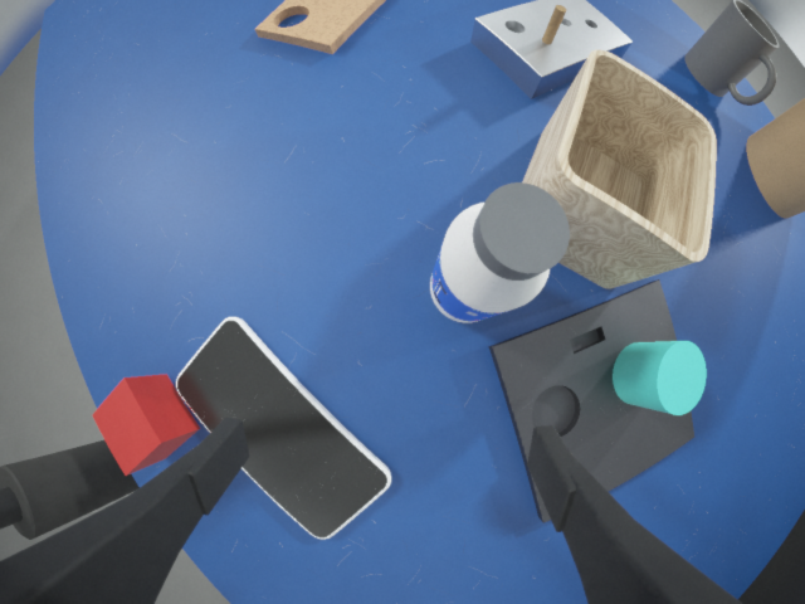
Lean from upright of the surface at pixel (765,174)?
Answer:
0 degrees
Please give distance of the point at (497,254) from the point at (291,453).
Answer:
17.5 centimetres
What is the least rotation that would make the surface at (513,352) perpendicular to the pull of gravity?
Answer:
0 degrees
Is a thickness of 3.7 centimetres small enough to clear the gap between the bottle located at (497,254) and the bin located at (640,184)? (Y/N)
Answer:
N
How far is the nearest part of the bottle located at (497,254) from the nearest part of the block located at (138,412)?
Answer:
18.2 centimetres
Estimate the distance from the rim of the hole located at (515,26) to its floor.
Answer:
0.9 centimetres
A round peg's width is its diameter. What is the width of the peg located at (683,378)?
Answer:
4.2 centimetres
